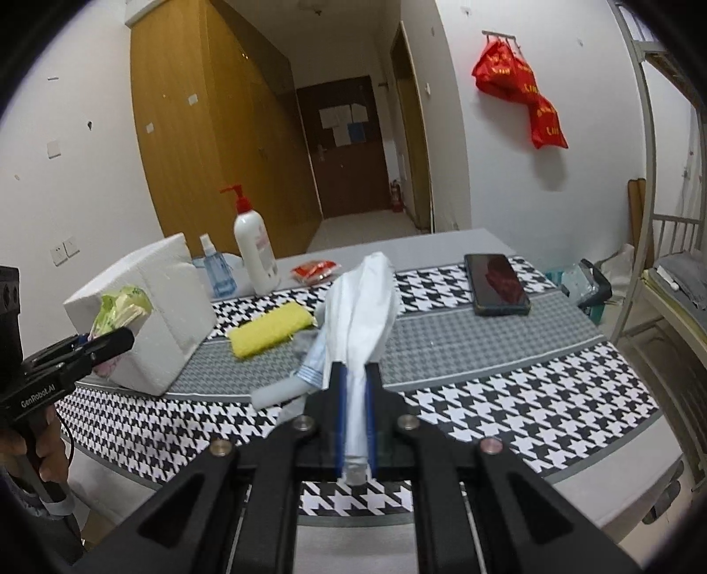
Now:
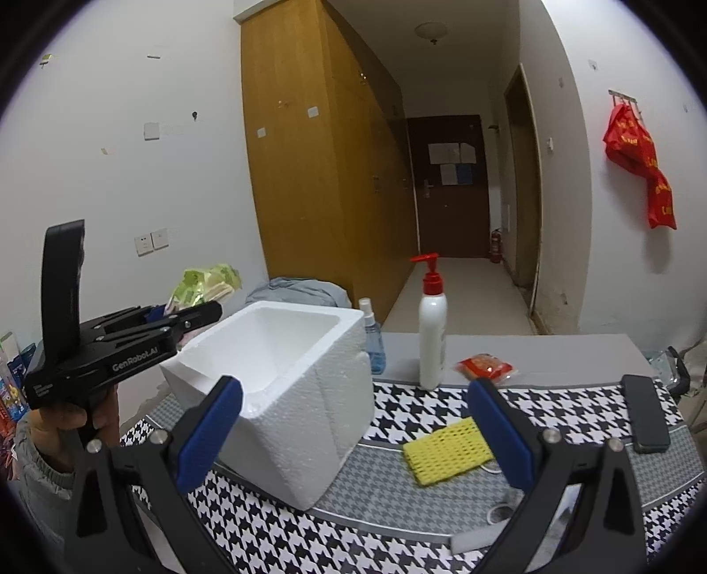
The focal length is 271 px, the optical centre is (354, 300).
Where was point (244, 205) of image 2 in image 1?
[141, 199]
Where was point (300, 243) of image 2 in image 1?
[195, 223]
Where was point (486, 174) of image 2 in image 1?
[379, 130]
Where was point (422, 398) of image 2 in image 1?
[257, 302]
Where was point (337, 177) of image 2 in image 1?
[218, 154]
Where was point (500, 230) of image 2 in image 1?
[399, 180]
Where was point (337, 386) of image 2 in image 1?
[162, 283]
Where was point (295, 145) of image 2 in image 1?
[180, 133]
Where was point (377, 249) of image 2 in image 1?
[270, 215]
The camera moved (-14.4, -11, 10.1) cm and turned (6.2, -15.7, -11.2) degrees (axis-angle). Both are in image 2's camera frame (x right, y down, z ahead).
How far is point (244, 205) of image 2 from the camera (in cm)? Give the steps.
Match in image 1: (141, 199)
Lens distortion: too large to triangulate
Estimated depth ≈ 145.7 cm
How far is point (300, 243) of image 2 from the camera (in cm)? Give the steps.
Match in image 1: (195, 223)
Lens distortion: too large to triangulate
Estimated depth ≈ 155.4 cm
